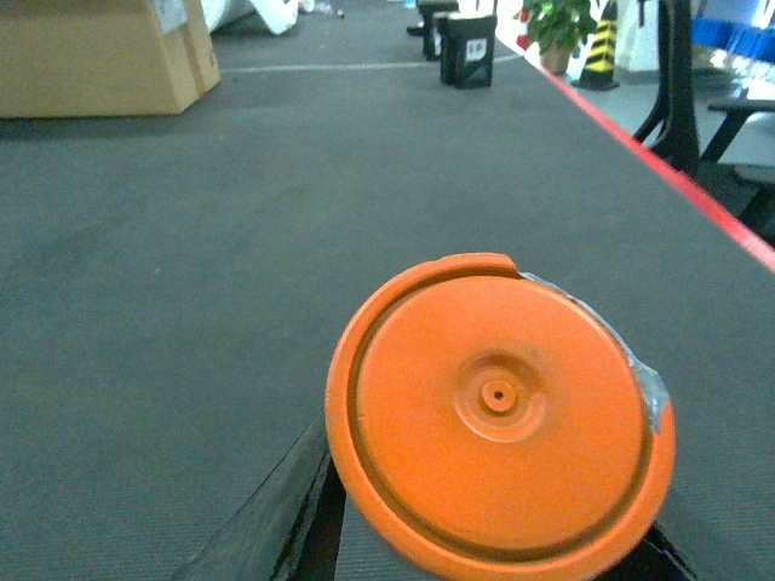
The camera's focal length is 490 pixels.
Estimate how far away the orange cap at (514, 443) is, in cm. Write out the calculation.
Actual size ~ 4.7 cm
Opposite edges: (340, 337), (650, 526)
Size in the image = sqrt((650 - 340)**2 + (526 - 337)**2) = 363 px
Depth = focal length * actual size / size in the image = 490 * 4.7 / 363 = 6.3 cm
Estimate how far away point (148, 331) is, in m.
0.43
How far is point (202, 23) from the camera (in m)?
1.03
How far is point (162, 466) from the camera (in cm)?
31.8
